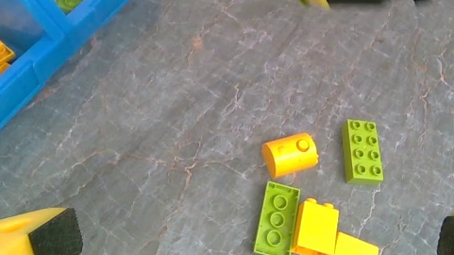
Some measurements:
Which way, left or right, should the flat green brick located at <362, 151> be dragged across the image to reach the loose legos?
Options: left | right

left

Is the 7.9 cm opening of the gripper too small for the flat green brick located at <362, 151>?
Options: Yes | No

No

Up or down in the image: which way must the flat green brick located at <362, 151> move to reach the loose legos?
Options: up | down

down

